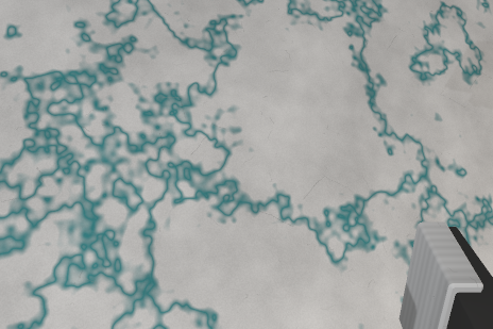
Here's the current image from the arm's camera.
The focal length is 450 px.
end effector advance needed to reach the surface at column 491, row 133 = 24.5 centimeters.
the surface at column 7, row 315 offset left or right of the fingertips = Left 10.8 centimeters.
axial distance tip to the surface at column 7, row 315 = 8.8 centimeters.
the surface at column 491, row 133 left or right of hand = Right.
